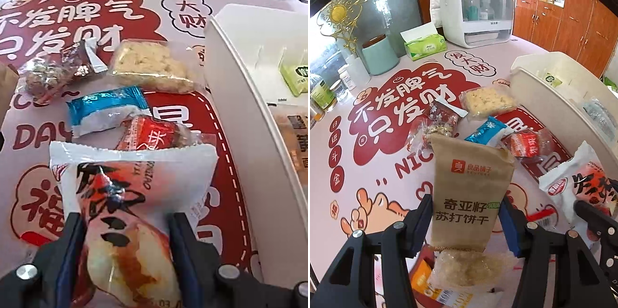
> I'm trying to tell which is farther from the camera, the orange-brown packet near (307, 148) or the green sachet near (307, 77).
It's the green sachet.
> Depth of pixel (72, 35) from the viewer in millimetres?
363mm or so.
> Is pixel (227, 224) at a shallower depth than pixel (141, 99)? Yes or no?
yes
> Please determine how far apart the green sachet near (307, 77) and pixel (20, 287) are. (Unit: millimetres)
363mm
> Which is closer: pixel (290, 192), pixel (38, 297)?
That's pixel (38, 297).
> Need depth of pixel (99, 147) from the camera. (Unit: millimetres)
253mm, roughly.
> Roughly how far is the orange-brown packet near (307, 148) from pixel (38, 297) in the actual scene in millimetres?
222mm
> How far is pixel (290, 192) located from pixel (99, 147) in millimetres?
Somewhere around 171mm.
